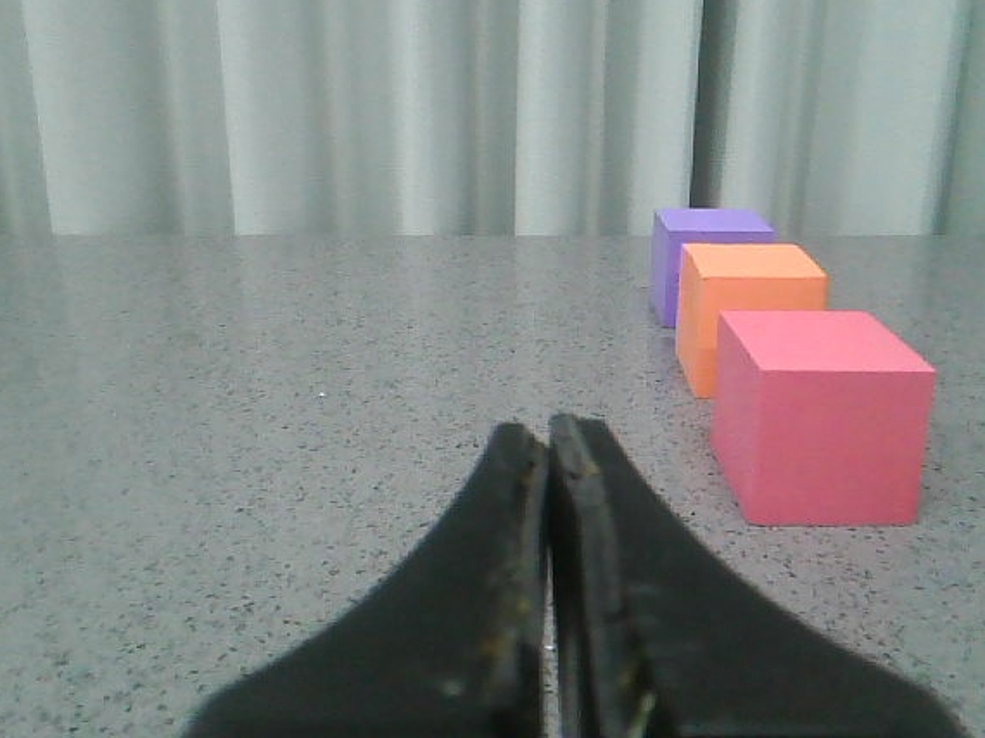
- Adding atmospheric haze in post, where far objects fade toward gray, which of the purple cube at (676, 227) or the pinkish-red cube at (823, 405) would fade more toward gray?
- The purple cube
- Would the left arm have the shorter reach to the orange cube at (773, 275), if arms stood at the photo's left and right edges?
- No
